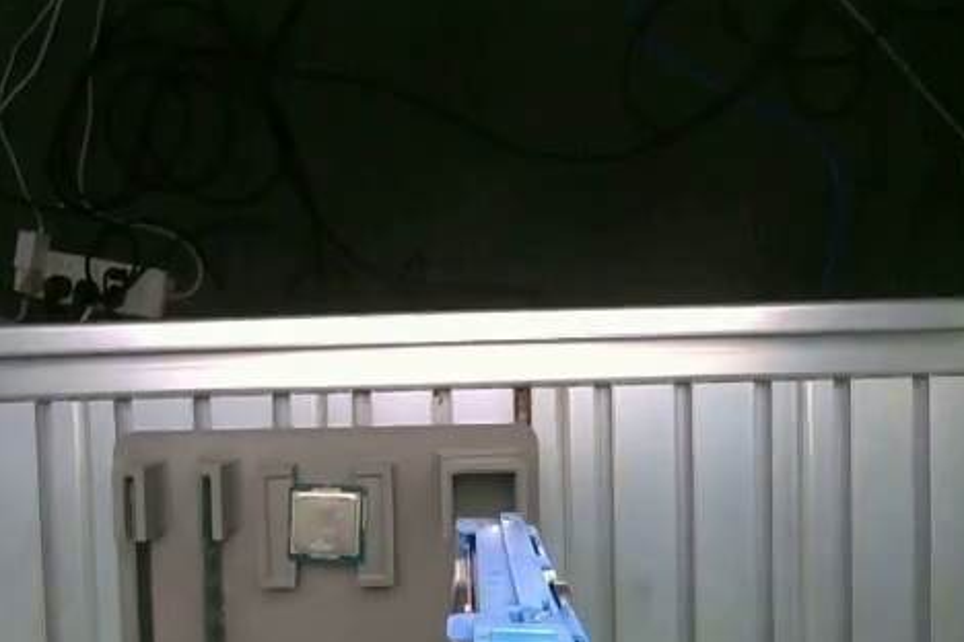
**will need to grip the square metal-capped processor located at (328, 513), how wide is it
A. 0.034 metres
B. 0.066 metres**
A

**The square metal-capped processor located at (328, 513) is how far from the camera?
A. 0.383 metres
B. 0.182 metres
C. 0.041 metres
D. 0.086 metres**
A

